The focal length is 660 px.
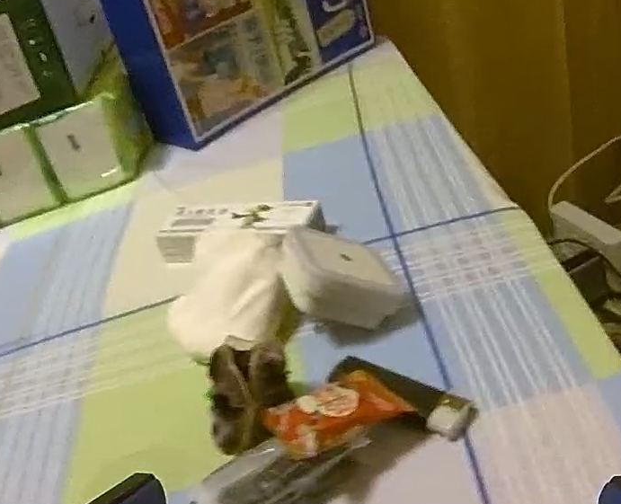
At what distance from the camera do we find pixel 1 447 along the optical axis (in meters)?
0.40

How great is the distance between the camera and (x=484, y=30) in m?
0.87

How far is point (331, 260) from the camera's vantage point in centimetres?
38.9

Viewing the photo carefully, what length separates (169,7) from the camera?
2.016ft

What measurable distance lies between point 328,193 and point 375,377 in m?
0.23

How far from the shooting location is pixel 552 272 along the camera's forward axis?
40.0cm

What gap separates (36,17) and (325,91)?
0.32 metres

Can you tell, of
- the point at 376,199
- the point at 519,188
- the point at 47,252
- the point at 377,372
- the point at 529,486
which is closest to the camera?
the point at 529,486

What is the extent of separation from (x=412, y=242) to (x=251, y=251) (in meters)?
0.12

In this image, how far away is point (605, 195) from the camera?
100.2 centimetres

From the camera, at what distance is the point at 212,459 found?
34.8 centimetres

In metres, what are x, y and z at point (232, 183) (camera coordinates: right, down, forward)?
(-0.071, -0.062, 0.604)

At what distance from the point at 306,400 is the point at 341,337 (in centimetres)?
10.0

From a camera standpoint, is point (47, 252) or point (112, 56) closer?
point (47, 252)

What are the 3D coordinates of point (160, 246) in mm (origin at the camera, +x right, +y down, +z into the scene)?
(-117, -5, 516)

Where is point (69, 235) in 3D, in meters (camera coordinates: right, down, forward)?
(-0.231, -0.019, 0.615)

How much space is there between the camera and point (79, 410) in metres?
0.41

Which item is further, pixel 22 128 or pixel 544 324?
pixel 22 128

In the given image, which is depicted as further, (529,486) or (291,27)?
(291,27)

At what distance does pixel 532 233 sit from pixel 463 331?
10.6 centimetres

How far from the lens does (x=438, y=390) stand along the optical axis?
0.33 metres

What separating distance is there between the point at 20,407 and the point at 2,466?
54 millimetres

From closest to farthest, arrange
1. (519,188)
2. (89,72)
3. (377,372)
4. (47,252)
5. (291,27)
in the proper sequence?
1. (377,372)
2. (47,252)
3. (89,72)
4. (291,27)
5. (519,188)
